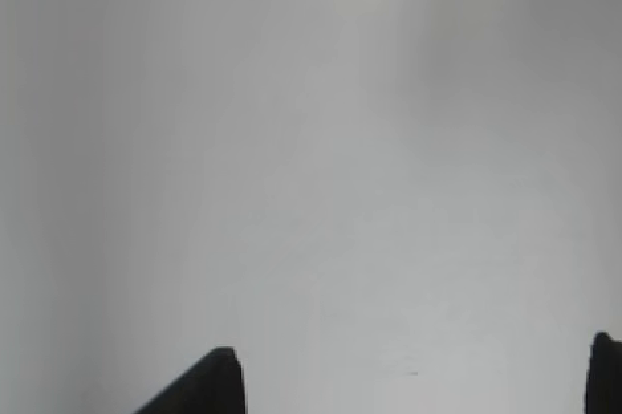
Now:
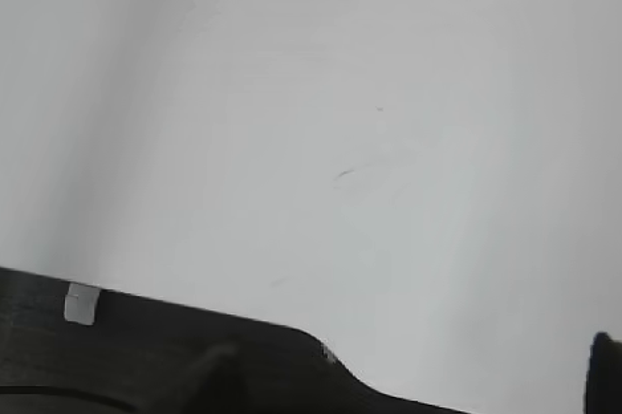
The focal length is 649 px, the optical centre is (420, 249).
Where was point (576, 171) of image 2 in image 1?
out of view
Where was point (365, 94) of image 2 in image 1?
[400, 353]
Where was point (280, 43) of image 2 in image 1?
[288, 291]
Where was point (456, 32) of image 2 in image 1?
[499, 274]
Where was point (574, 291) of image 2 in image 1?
out of view
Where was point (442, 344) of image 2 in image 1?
out of view
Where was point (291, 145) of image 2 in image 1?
[326, 413]
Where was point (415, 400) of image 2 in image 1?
out of view
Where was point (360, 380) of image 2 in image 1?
out of view
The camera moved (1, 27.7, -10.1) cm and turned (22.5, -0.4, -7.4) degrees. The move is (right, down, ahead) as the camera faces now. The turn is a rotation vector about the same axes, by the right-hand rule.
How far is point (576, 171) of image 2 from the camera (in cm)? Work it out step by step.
In image 1: out of view, so can't triangulate
Depth by eye: about 37.0 cm
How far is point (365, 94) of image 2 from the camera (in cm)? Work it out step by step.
In image 1: (400, 353)
Lens distortion: small
Corrected for the turn = (400, 353) rotated by (-22.5, 0.4, 7.4) degrees = (368, 643)
Parallax in y = 643 - 94 = 549 px
Pixels from centre = 643 - 249 = 394 px
Depth = (focal length * move down - pixels from centre * move ahead) / parallax = (649 * 27.7 - 394 * (-10.1)) / 549 = (17977.3 - (-3979.4)) / 549 = 21956.7 / 549 = 40.0 cm
